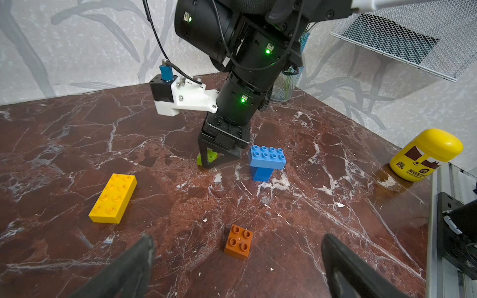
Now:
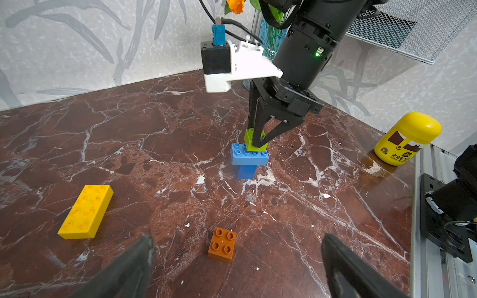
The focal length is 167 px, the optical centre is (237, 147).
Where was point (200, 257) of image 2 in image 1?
[216, 252]
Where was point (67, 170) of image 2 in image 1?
[96, 159]
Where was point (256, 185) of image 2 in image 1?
[271, 188]
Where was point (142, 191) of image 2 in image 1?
[163, 184]
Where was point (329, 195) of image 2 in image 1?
[342, 204]
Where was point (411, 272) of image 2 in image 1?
[426, 289]
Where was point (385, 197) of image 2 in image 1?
[401, 211]
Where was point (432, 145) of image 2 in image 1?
[450, 164]
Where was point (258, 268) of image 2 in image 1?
[272, 269]
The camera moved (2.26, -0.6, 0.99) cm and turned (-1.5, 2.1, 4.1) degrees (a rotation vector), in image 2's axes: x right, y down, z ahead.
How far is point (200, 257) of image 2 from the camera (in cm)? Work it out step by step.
Match in image 1: (216, 252)
Lens distortion: small, but non-square pixels can throw off triangulation
Depth by eye ≈ 22.5 cm
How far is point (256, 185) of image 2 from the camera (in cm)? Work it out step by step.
Match in image 1: (271, 188)
Lens distortion: small
Corrected for the turn = (271, 188) rotated by (1.5, -2.1, -4.1) degrees = (267, 181)
Disparity in x = 267 − 256 = 11 px
Pixels from centre = 267 − 237 = 30 px
Depth = (focal length × move right − pixels from centre × move ahead) / disparity = (167 × 2.26 − 30 × 0.99) / 11 = (377.42 − 29.7) / 11 = 347.72 / 11 = 31.6 cm
